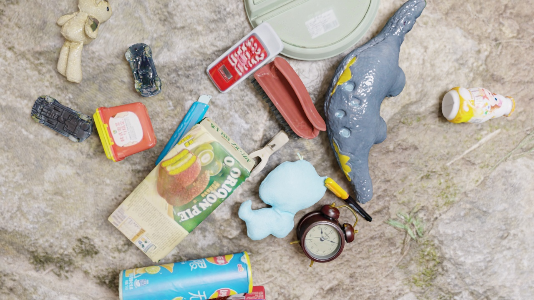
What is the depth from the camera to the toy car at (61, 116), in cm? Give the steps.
Edge pixels: (33, 104), (90, 134)
True size parallel to the image plane ≈ 11.0 cm
Apparent size = sqrt((90 - 33)^2 + (134 - 104)^2) = 64 px
Focal length ≈ 380 px
Depth = focal length * true size / apparent size = 380 * 11.0 / 64 = 65.3 cm
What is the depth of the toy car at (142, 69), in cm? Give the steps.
Edge pixels: (135, 43), (152, 96)
True size parallel to the image plane ≈ 9.3 cm
Apparent size = sqrt((152 - 135)^2 + (96 - 43)^2) = 56 px
Depth = focal length * true size / apparent size = 380 * 9.3 / 56 = 63.1 cm
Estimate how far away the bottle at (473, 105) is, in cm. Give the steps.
Edge pixels: (441, 104), (515, 106)
True size parallel to the image plane ≈ 12.6 cm
Apparent size = sqrt((515 - 441)^2 + (106 - 104)^2) = 74 px
Depth = focal length * true size / apparent size = 380 * 12.6 / 74 = 64.7 cm
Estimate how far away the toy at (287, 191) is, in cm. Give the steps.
Edge pixels: (313, 166), (248, 236)
True size parallel to the image plane ≈ 16.6 cm
Apparent size = sqrt((313 - 248)^2 + (236 - 166)^2) = 96 px
Depth = focal length * true size / apparent size = 380 * 16.6 / 96 = 65.7 cm
